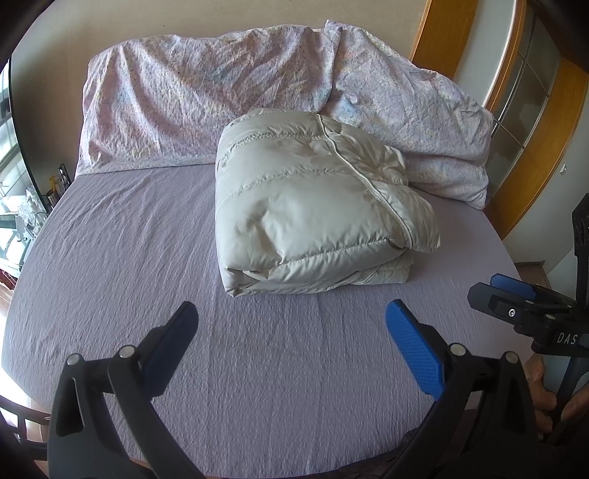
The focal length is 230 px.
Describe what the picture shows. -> A pale, folded puffy garment lies on a greyish-purple sheet in front of a crumpled patterned cover, with black gripper parts in the foreground.
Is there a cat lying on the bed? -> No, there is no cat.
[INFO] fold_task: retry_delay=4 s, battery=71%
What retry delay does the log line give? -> The log line gives a retry delay of 4 s.
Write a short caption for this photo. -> Folded puffy jacket on a bed
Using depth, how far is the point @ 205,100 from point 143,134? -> It's about 15.4 cm.
